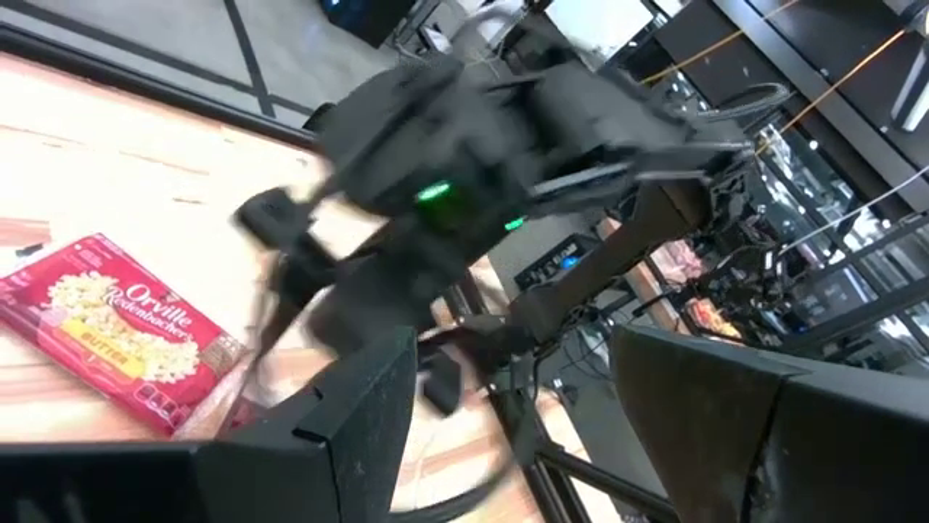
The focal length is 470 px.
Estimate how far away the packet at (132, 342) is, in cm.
35.0
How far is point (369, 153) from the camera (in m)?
0.205
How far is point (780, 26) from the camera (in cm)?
332.2
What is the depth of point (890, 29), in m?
3.085
